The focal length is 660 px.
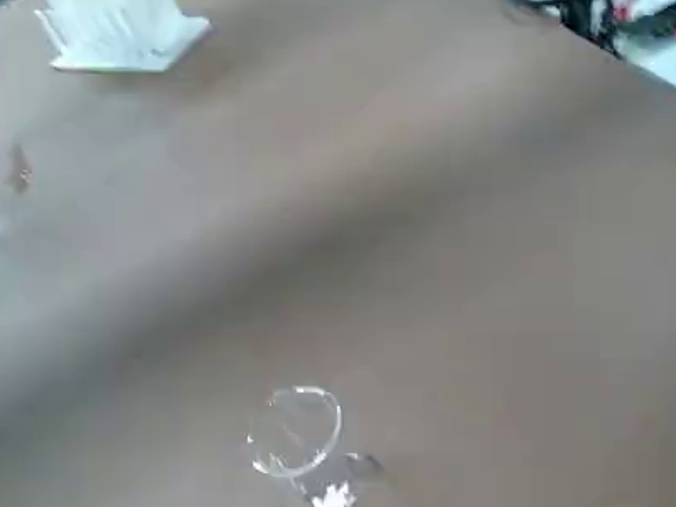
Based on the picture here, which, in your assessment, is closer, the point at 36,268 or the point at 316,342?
the point at 316,342

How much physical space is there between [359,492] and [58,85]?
2.455 feet

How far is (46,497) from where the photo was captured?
41.1cm

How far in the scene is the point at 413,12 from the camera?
2.335ft

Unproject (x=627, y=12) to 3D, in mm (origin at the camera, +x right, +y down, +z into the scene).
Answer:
(256, -212, 574)

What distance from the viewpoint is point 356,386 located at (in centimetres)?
39.1

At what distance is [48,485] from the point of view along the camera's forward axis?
41.7 cm

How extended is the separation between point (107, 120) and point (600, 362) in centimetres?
61.8

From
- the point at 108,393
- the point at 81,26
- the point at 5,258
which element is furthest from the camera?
the point at 81,26

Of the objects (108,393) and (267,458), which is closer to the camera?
(267,458)

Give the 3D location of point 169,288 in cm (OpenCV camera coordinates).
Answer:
(-13.0, 2.8, 51.6)

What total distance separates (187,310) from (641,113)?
0.367m

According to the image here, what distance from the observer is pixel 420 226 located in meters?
0.472

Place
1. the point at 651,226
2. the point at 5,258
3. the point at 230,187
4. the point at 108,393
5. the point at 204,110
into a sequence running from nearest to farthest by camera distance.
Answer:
the point at 651,226 → the point at 108,393 → the point at 230,187 → the point at 5,258 → the point at 204,110

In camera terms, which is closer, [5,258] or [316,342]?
[316,342]

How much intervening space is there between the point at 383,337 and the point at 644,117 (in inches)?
10.17

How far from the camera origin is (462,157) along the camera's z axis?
1.678ft

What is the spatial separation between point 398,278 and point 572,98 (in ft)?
0.708

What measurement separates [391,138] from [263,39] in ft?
0.983

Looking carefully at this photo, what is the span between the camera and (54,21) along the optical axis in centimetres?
88.2

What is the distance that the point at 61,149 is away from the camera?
756mm

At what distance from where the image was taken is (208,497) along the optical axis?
370 mm

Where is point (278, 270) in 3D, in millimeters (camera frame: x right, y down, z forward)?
(-43, 13, 490)
